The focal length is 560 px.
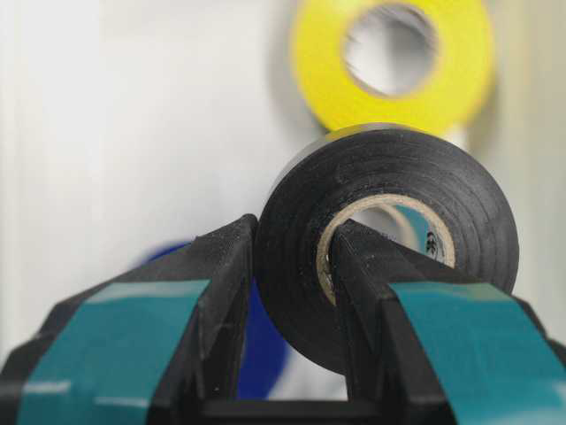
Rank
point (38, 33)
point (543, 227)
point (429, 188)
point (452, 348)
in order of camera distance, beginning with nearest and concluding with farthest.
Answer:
point (452, 348), point (429, 188), point (543, 227), point (38, 33)

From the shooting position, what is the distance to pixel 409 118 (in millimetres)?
212

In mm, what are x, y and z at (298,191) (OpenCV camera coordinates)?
(4, -2, 137)

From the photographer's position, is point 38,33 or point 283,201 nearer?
point 283,201

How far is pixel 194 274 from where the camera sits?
0.113 meters

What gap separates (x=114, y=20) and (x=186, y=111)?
0.054 metres

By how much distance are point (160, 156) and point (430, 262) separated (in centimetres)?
15.2

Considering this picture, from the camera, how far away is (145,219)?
0.246 meters

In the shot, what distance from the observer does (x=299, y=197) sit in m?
0.137

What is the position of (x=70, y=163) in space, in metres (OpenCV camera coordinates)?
(-0.090, -0.016, 0.243)

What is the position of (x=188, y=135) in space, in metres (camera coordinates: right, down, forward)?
(-0.039, -0.028, 0.243)

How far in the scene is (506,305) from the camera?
8.4 cm

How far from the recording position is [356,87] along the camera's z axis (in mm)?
215

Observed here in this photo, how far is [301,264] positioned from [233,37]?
136 millimetres

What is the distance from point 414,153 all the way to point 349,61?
10.3 centimetres

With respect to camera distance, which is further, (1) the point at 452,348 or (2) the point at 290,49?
(2) the point at 290,49

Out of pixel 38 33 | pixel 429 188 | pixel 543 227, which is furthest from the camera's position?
pixel 38 33

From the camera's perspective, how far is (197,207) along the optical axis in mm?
241

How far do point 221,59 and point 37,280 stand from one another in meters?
0.123

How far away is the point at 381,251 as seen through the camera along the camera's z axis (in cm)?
12.4

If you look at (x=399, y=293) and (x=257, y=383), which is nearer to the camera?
(x=399, y=293)

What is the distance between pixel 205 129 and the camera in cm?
24.2

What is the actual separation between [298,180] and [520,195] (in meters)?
0.119
